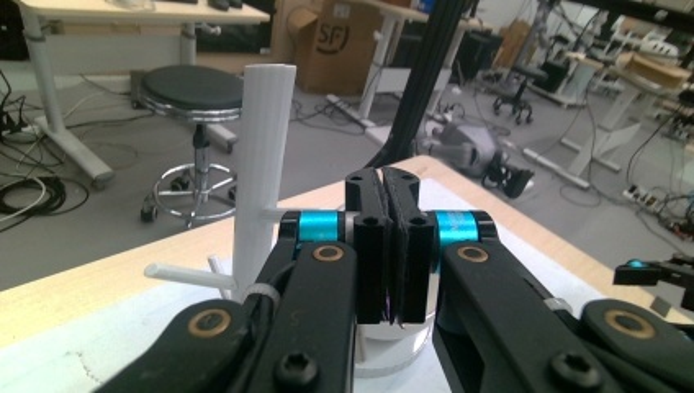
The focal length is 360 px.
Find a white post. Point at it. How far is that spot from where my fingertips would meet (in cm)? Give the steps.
Where the fingertips would meet: pixel (377, 220), depth: about 11.4 cm
White post: pixel (269, 77), depth: about 13.3 cm
Forward = object depth - fingertip depth = 13.3 - 11.4 = 1.9 cm
Right of the fingertips: about -3.9 cm
Down from the fingertips: about -5.2 cm
Straight-line distance = sqrt(forward^2 + right^2 + down^2) = sqrt(1.9^2 + (-3.9)^2 + (-5.2)^2) = 6.8 cm
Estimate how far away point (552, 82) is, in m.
4.03
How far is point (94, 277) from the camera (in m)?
0.35
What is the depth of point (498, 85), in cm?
373.8
